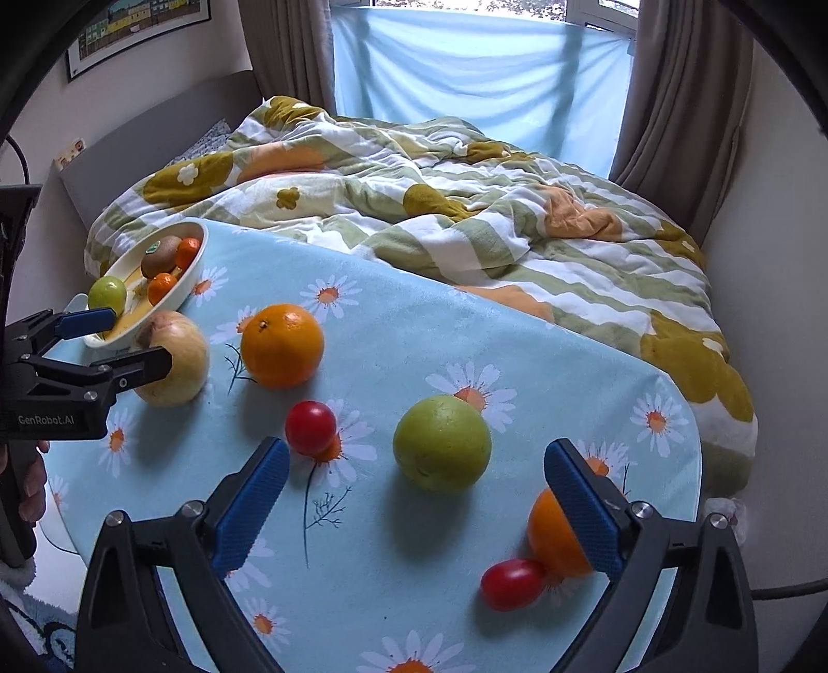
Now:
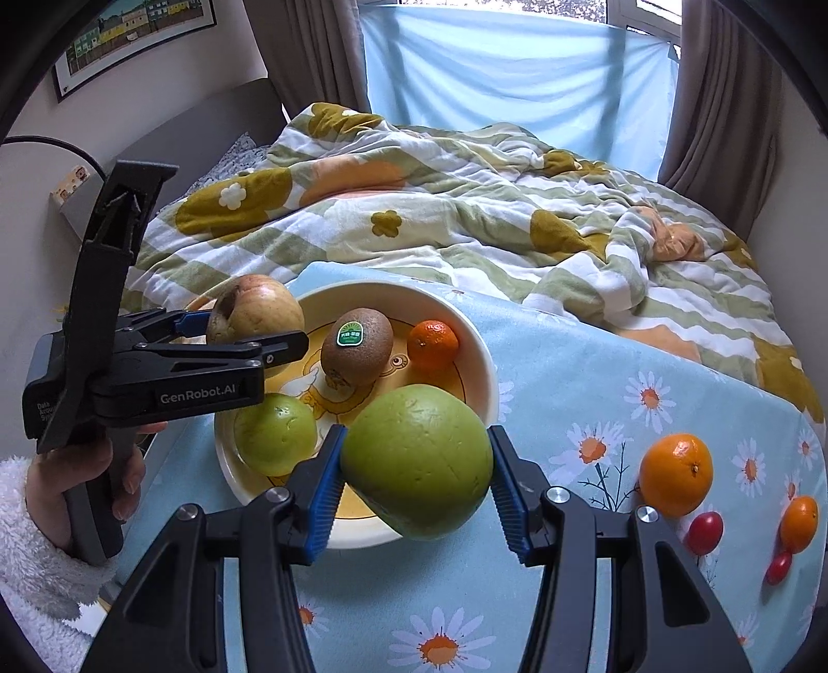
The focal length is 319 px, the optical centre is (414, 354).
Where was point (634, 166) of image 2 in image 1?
[584, 162]
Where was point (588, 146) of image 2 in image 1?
[539, 142]
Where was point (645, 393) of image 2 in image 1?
[325, 291]
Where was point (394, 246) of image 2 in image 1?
[291, 216]
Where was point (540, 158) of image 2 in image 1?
[464, 146]
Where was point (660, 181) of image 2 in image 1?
[609, 176]
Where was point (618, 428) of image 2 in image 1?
hidden
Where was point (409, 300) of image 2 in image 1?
[195, 230]
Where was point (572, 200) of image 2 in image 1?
[477, 181]
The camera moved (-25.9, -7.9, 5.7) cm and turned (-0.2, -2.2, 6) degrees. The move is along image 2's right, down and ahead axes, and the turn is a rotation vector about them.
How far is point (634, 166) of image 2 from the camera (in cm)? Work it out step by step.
Same point in image 1: (584, 162)
Lens distortion: too large to triangulate
Estimated depth ~ 93.1 cm
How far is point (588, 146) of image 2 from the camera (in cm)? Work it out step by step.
Same point in image 1: (539, 142)
Lens distortion: too large to triangulate
Estimated depth ~ 96.0 cm
